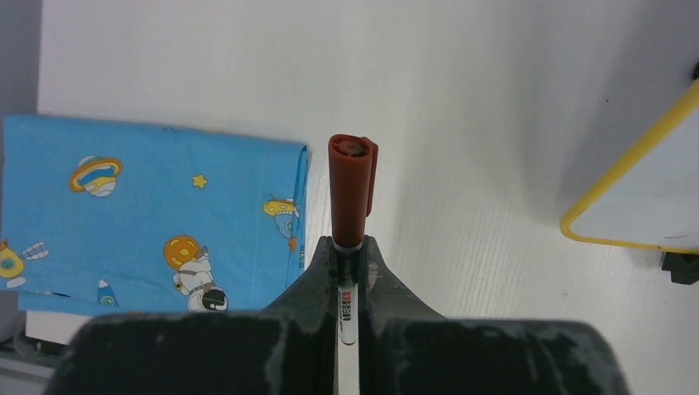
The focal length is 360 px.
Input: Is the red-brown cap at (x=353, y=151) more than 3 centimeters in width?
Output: No.
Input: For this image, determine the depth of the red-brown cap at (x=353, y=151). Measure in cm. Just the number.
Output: 9.5
